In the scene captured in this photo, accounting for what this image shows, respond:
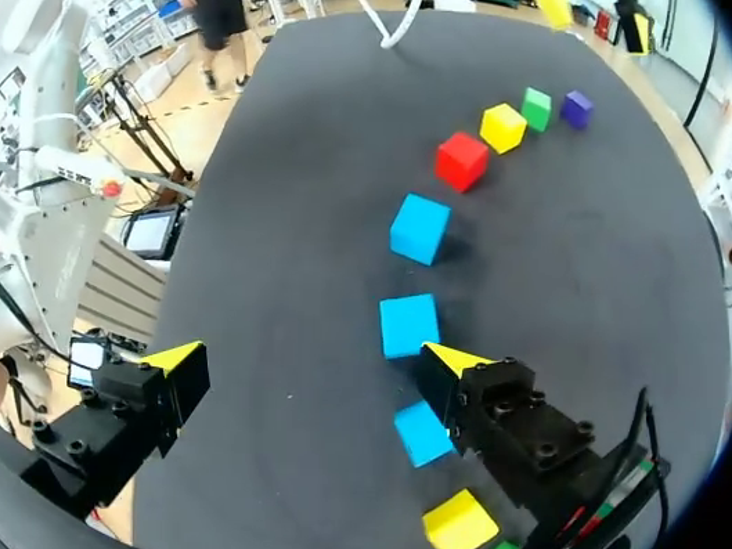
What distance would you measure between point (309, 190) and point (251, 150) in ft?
0.298

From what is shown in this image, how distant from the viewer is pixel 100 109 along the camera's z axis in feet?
6.038

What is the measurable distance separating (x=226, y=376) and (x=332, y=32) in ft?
1.671

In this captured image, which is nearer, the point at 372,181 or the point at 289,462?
the point at 289,462

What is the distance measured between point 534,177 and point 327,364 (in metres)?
0.229

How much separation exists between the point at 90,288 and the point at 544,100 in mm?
666

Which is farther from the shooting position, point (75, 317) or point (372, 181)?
point (75, 317)

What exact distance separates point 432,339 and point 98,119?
363.8cm

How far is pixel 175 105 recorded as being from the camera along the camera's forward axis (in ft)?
5.483

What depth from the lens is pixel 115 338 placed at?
1.986 ft

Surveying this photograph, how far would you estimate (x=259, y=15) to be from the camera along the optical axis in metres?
2.361

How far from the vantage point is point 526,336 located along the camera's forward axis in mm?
173

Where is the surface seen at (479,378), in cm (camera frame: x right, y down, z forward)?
(3.2, 2.9, 7.4)

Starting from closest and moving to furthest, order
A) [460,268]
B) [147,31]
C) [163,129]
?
1. [460,268]
2. [163,129]
3. [147,31]

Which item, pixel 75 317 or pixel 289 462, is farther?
pixel 75 317

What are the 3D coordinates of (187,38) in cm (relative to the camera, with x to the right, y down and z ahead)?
(-242.2, -335.3, 252.3)

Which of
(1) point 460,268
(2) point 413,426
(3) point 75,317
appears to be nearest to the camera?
(2) point 413,426

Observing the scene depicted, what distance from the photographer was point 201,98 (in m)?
1.637

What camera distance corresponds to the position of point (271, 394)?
0.170m

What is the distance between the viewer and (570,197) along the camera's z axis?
210mm

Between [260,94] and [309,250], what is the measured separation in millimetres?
243

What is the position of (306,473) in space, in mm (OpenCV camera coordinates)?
(-31, 126, 149)

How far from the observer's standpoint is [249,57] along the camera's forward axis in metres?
1.832
